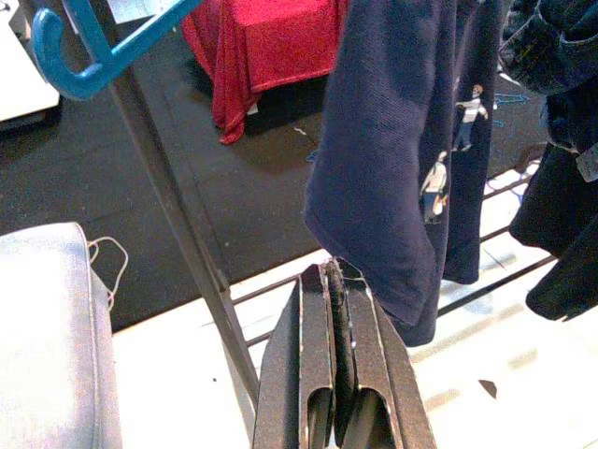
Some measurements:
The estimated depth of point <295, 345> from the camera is 3 in.
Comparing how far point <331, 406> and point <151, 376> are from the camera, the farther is point <151, 376>.
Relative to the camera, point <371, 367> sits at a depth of 3 in.
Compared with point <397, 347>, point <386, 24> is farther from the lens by 5 in.
